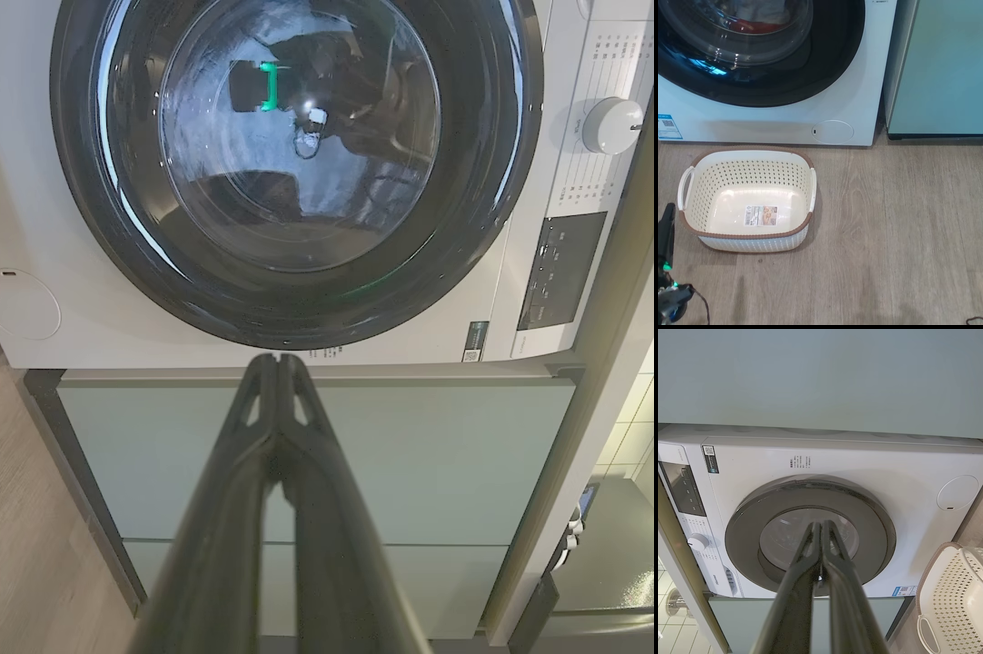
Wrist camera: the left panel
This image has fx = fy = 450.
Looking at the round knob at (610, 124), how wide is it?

56 millimetres

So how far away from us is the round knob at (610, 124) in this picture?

443 millimetres

